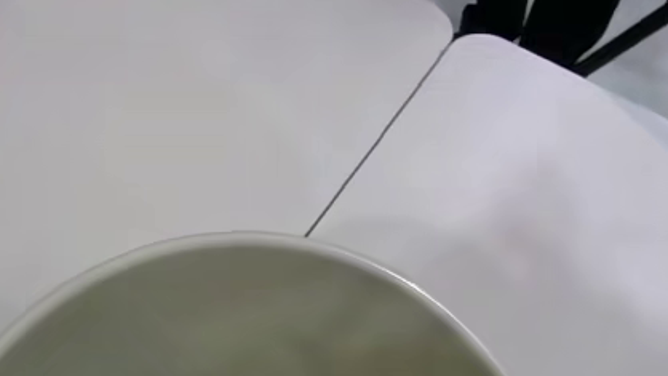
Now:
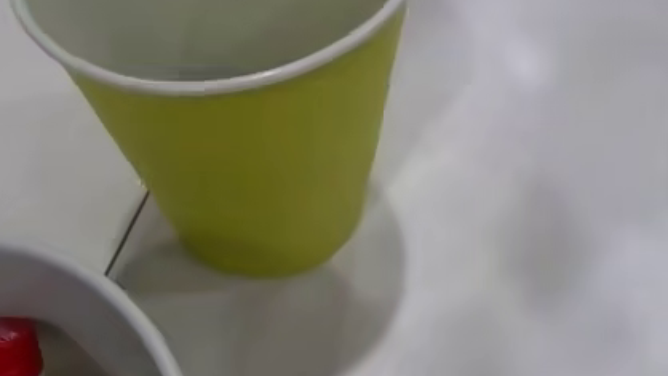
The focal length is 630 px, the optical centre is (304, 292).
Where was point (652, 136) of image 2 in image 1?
out of view
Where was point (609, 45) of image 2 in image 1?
out of view
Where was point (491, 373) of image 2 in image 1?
out of view
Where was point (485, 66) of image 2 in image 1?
out of view
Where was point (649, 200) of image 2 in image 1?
out of view
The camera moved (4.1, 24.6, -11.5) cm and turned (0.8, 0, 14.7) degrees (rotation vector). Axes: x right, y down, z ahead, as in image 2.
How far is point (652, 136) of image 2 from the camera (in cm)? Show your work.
Same point in image 1: out of view, so can't triangulate
Depth ≈ 51.8 cm
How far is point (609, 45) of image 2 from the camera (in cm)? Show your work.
Same point in image 1: out of view, so can't triangulate
Depth ≈ 56.4 cm
